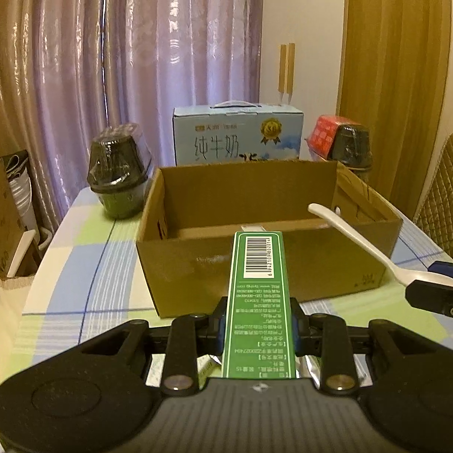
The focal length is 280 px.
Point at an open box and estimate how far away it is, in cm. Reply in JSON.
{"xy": [209, 266], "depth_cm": 31.4}
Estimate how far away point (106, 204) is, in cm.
50.6
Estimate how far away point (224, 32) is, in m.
1.159
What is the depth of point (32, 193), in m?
1.172
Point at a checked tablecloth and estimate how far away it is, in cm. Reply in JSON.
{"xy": [80, 267], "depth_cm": 41.4}
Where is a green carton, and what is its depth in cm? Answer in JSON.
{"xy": [260, 297], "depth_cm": 12.7}
